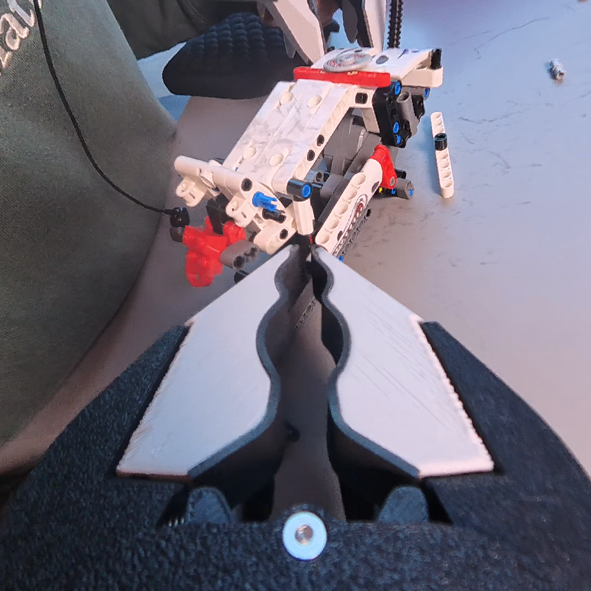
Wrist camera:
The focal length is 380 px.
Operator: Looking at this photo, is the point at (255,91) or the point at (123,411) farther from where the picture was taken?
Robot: The point at (255,91) is further away.
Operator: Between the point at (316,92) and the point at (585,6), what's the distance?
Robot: Estimated: 25.1cm.
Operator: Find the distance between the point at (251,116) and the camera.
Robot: Depth: 34.2cm.
